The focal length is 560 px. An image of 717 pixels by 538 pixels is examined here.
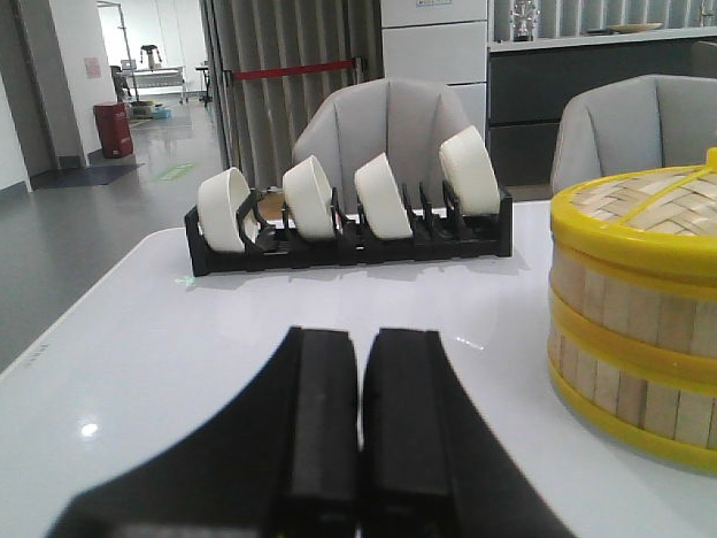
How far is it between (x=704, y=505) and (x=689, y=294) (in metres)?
0.123

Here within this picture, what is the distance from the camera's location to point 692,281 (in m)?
0.321

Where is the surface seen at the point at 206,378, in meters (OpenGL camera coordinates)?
(-0.132, -0.095, -0.498)

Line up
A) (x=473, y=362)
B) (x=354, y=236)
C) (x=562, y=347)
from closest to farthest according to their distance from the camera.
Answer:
(x=562, y=347)
(x=473, y=362)
(x=354, y=236)

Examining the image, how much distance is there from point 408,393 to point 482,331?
17.84 inches

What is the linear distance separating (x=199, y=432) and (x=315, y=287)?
0.577m

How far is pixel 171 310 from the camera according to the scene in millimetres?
631

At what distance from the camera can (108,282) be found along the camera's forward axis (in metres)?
0.722

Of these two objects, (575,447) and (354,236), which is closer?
(575,447)

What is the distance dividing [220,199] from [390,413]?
0.635 metres

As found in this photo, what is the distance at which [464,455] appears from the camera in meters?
0.085

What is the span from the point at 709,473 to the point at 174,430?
0.365 meters

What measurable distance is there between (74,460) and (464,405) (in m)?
0.401

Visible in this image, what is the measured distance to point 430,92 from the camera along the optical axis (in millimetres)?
1499

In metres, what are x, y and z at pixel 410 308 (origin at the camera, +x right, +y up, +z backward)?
(0.055, -0.042, -0.596)

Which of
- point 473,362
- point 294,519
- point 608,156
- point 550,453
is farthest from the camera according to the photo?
point 608,156

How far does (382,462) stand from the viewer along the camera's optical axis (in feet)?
0.276

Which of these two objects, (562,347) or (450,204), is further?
(450,204)

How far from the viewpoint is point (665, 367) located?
0.346 metres

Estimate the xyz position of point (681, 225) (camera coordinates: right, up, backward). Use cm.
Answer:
(19.3, 2.6, -33.7)

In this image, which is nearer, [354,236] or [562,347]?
[562,347]

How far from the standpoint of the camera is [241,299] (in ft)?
2.123

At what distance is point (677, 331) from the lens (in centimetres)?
33.5
